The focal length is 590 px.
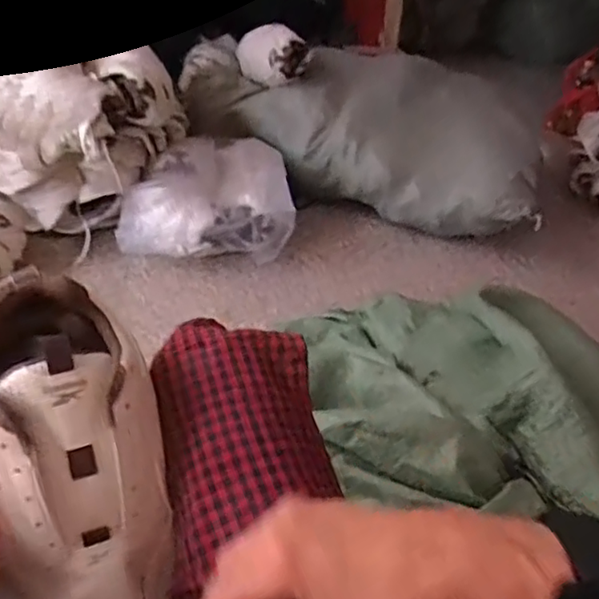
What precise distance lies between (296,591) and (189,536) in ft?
0.401

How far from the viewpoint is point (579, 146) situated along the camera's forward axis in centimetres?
153.7

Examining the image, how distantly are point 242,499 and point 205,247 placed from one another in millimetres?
864

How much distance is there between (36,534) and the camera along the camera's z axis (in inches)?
13.86

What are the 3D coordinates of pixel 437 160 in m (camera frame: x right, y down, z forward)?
(0.314, -0.316, 1.343)

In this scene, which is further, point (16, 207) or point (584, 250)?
point (584, 250)

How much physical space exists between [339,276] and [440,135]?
404 millimetres

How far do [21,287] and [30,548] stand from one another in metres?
0.158

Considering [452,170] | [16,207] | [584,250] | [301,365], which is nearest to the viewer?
[301,365]

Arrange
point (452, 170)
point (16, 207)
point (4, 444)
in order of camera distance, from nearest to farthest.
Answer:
point (4, 444), point (16, 207), point (452, 170)

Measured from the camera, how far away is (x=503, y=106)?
129.5cm

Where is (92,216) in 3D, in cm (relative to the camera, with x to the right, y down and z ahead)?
(-43.7, -17.5, 124.8)

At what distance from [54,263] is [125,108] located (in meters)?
0.342

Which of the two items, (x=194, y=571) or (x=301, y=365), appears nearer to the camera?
(x=194, y=571)

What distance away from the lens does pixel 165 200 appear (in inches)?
45.66

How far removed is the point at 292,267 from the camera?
4.191ft

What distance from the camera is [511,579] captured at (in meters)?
0.253

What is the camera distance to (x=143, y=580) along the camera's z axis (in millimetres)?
387

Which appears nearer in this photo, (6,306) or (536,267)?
(6,306)

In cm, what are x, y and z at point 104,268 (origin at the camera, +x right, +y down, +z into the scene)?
(-40.1, -6.3, 121.4)

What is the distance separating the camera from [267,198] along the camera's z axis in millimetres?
1204

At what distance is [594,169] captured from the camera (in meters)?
1.517

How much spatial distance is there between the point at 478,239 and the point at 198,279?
64.0 cm
